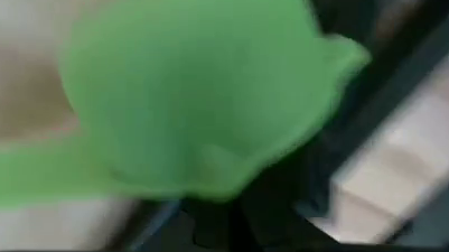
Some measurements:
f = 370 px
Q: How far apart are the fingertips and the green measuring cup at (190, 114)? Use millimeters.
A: 25
